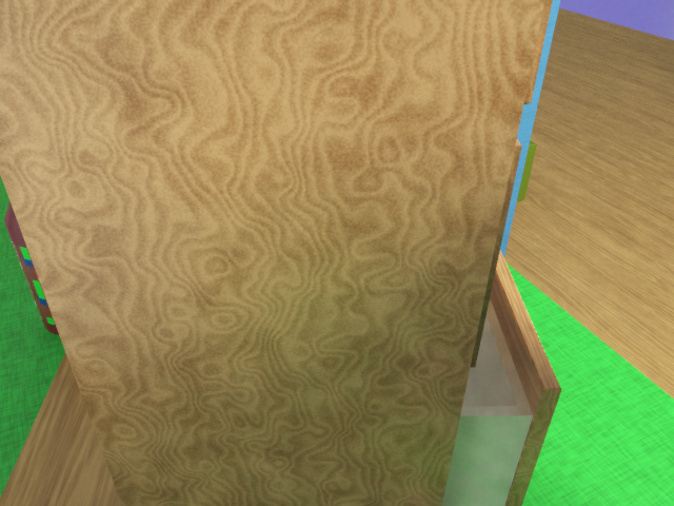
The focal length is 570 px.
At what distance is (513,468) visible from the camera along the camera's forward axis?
40.9 cm

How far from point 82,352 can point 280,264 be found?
12.2 cm

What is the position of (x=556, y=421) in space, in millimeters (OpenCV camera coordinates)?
(208, 159, 539)

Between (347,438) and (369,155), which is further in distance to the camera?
(347,438)

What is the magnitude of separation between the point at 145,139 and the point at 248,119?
43 millimetres

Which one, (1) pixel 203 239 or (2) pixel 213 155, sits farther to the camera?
(1) pixel 203 239

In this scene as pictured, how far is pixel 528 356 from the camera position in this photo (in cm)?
38.5

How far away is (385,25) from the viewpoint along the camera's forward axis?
20.9cm

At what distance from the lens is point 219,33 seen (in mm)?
209

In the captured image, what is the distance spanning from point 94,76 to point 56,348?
477 mm

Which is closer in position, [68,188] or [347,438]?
[68,188]

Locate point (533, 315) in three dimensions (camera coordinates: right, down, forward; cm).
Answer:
(22.8, 7.3, 66.2)

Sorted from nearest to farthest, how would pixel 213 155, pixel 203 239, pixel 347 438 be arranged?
1. pixel 213 155
2. pixel 203 239
3. pixel 347 438

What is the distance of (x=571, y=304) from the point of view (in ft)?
6.224

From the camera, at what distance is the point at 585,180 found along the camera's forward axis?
8.585 ft

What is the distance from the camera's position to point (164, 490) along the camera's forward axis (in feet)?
1.228

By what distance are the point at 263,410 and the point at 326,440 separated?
46 millimetres

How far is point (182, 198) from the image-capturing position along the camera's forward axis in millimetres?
249

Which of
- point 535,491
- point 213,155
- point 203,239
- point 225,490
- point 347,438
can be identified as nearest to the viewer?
point 213,155

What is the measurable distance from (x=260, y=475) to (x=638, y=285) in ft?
6.419

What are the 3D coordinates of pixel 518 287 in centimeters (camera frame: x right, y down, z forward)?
(22.5, 4.2, 70.6)

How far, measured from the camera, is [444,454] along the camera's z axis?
357mm

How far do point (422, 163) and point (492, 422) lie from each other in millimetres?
215
